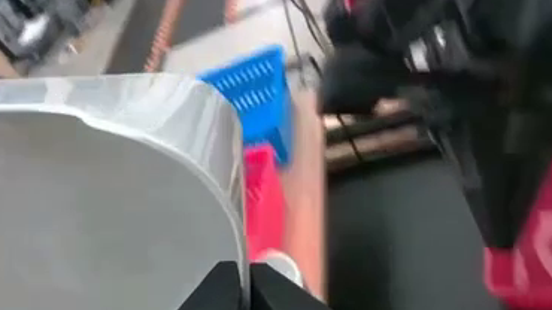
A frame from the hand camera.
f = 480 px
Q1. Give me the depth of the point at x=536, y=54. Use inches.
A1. around 9.7 inches

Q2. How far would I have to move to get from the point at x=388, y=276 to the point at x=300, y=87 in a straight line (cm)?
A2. around 20.9 centimetres

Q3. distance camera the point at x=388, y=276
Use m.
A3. around 0.493 metres

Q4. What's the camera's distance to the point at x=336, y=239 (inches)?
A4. around 21.6 inches

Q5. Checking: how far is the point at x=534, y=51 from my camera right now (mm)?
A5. around 246 millimetres

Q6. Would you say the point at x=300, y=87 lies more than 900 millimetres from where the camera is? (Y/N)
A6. N

